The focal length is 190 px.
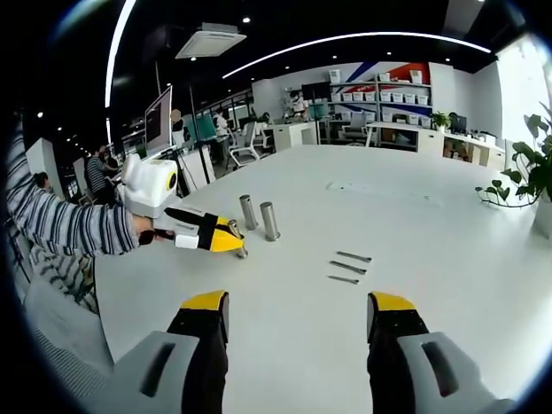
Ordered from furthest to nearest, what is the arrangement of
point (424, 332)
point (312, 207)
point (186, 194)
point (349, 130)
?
point (349, 130)
point (186, 194)
point (312, 207)
point (424, 332)

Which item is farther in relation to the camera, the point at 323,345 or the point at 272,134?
the point at 272,134

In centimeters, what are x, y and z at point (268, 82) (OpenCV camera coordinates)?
(-33.3, -414.3, 526.9)

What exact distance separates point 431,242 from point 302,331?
0.810 ft

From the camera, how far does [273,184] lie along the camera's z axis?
55.4cm

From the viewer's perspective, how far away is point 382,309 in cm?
7.4

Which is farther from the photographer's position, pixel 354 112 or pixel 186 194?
pixel 354 112

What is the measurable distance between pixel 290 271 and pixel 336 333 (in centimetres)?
11.0

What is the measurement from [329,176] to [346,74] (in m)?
5.622

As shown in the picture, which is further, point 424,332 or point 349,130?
point 349,130

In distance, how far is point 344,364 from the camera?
4.68 inches

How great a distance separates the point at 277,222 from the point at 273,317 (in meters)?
0.201

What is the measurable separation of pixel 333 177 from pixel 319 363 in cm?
48.9

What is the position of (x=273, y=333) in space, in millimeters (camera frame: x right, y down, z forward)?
(-5, 134, 166)

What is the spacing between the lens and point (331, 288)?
0.207m

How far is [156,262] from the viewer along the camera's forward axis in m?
0.300

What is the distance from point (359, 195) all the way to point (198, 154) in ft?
6.425

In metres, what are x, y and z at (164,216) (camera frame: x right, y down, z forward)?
(-0.151, 0.012, 0.221)

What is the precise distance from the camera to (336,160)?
27.44 inches

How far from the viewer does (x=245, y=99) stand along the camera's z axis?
18.194ft

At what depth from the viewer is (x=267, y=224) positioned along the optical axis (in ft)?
0.994

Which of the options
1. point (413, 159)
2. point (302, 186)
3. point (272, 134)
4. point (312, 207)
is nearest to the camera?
point (312, 207)

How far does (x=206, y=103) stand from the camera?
1688 mm
